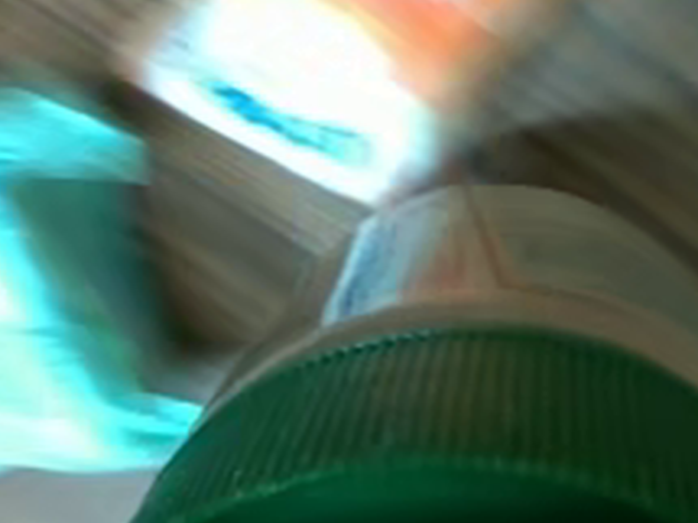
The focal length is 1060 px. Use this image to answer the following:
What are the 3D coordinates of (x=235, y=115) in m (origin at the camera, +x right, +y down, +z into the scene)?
(-0.017, -0.022, 0.165)

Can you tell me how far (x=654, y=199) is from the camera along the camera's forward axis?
177mm

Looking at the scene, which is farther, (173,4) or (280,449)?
(173,4)

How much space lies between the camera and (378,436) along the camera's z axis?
0.07 m

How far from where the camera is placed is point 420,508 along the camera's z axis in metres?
0.07

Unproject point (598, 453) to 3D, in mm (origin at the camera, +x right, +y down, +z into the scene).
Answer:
(17, 13, 68)

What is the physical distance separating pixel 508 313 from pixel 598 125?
9.8cm

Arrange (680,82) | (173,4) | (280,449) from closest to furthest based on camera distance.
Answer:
1. (280,449)
2. (680,82)
3. (173,4)

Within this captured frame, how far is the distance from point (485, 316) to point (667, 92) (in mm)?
100

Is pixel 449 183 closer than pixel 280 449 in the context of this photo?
No

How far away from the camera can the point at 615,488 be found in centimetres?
6.6

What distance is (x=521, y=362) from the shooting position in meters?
0.08

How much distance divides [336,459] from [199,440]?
0.02 meters

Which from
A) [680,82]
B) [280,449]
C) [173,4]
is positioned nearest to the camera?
[280,449]

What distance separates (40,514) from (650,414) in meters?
0.20

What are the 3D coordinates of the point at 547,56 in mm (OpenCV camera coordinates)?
(34, -35, 176)

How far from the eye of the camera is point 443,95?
0.504ft

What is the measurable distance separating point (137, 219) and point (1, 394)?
0.133 feet

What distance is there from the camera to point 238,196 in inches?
8.00

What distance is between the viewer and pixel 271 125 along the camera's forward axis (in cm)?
16.3

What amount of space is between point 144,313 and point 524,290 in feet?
0.39

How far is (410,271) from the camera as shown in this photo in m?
0.10
